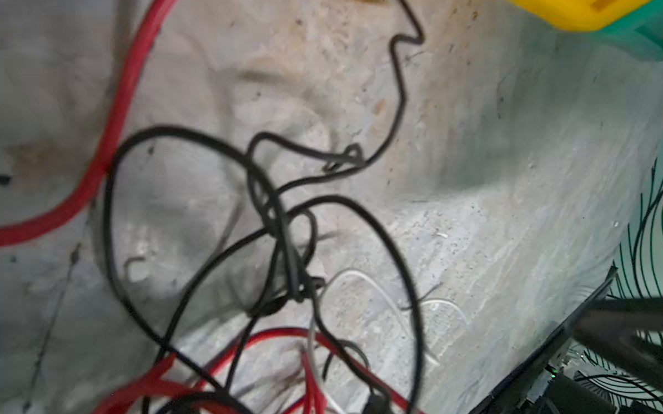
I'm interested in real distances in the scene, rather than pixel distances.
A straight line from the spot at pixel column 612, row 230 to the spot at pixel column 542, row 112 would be 354 mm long.
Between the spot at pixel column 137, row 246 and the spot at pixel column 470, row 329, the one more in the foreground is the spot at pixel column 137, row 246.
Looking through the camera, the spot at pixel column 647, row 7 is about 130 mm away.
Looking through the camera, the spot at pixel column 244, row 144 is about 89 mm away.
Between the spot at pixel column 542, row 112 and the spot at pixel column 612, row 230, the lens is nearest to the spot at pixel column 542, row 112.
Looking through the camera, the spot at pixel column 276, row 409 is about 135 mm away.
